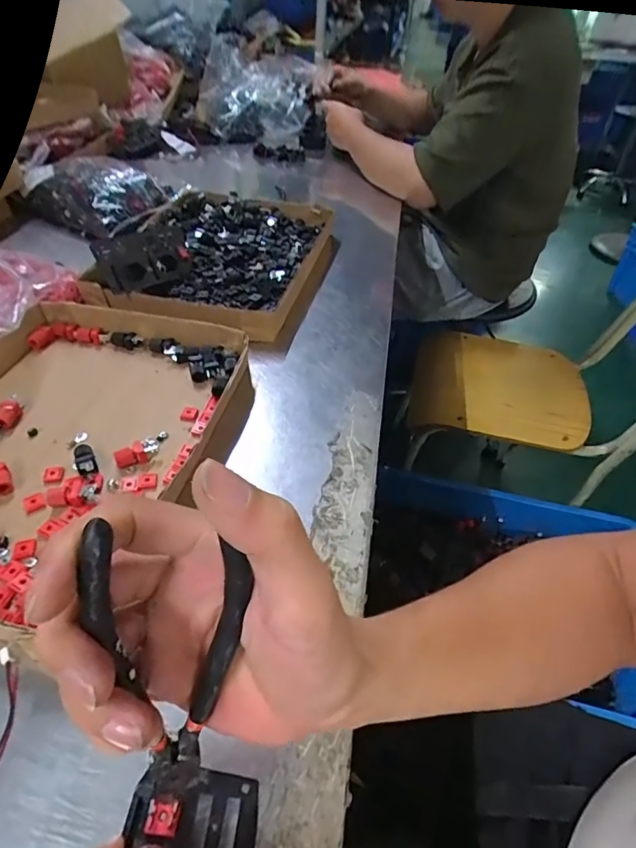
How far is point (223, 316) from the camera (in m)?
0.593
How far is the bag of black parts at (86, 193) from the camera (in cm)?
72.6
